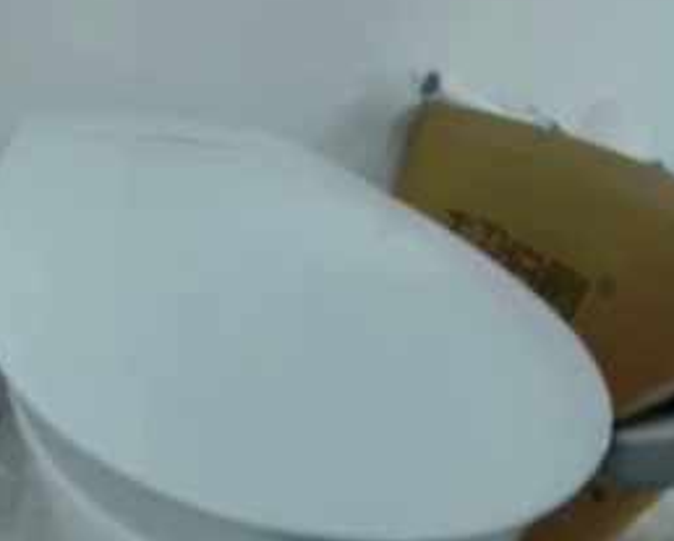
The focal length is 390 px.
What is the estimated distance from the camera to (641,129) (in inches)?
24.48

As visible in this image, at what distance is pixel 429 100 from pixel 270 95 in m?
0.331

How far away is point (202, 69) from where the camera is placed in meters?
0.698

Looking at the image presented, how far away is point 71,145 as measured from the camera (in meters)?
0.349

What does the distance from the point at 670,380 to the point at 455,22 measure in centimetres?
86.4

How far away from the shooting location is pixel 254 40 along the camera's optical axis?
719mm

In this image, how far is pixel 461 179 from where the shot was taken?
797mm

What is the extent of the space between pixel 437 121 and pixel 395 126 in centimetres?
11.3

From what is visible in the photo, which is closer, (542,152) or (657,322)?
(657,322)

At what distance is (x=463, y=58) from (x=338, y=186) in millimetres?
731

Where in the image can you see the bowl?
[142,518]

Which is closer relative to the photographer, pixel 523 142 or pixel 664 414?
pixel 664 414

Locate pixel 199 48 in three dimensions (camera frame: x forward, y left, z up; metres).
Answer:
(0.680, 0.237, 0.408)

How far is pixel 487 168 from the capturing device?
0.741 meters

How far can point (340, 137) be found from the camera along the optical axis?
88.8cm

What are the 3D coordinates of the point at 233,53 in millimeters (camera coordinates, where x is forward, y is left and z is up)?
(711, 184, 408)

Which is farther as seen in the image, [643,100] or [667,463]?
[643,100]

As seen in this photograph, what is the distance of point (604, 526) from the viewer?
46.6 centimetres

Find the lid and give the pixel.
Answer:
(272, 346)
